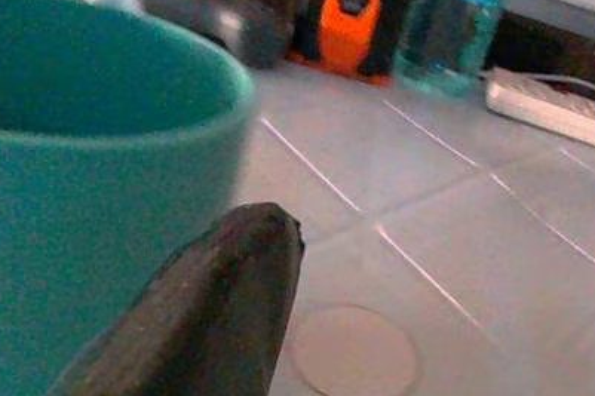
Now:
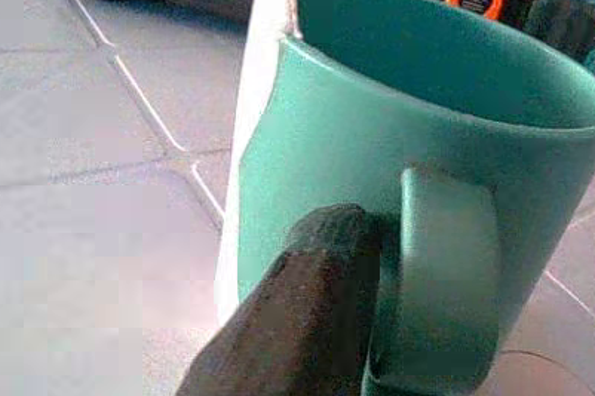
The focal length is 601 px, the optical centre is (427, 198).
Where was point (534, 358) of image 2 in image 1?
[358, 308]
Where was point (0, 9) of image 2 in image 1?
out of view
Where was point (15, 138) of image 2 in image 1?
out of view
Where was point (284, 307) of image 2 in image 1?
on the gripper
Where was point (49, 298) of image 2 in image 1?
out of view
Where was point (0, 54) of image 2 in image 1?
out of view
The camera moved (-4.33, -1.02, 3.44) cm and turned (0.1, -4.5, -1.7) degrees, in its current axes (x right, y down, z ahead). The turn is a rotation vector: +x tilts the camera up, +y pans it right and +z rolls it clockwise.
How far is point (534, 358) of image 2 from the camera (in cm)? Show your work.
Match in image 1: (358, 308)
Lens distortion: small
Corrected for the turn = (358, 308) rotated by (-0.1, 4.5, 1.7) degrees = (402, 307)
Shift in x = 402 - 534 = -132 px
Pixels from centre = 402 - 427 = -25 px
Depth = (focal length × move right - pixels from centre × move ahead) / shift = (601 × (-4.33) - (-25) × 3.44) / (-132) = (-2602.33 - (-86)) / (-132) = -2516.33 / (-132) = 19.1 cm
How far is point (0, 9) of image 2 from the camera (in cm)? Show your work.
Match in image 1: out of view, so can't triangulate
Depth ≈ 29.2 cm
